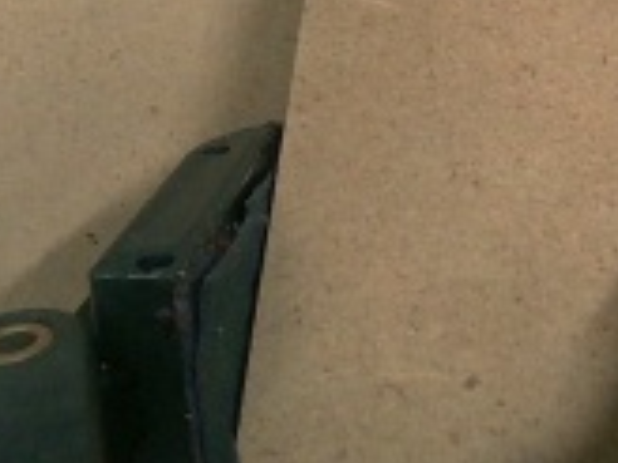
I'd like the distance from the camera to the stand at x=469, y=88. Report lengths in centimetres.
Roughly 9.4 cm from the viewpoint.
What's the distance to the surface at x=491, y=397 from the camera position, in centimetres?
Roughly 7.7 cm.
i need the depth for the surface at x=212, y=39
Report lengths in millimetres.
Close to 139 mm.
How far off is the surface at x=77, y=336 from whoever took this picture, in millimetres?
Close to 71 mm.
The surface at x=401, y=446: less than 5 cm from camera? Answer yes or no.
no
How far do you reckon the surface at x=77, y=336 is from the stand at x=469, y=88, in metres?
About 0.051 m apart.
